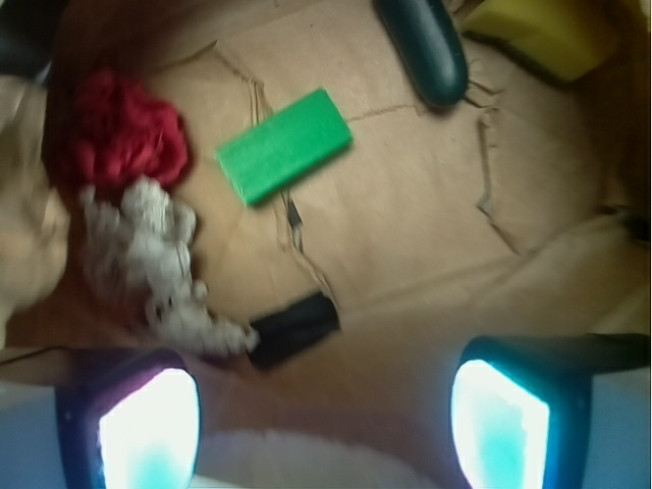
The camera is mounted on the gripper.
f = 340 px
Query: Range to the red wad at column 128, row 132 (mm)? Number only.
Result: 142
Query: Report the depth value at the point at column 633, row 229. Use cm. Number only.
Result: 14.9
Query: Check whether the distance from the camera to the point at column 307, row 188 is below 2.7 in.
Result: no
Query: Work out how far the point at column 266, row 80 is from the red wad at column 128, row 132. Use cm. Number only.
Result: 7.1
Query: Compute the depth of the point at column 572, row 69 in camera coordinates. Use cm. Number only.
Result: 14.0
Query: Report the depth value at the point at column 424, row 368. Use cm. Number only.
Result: 16.9
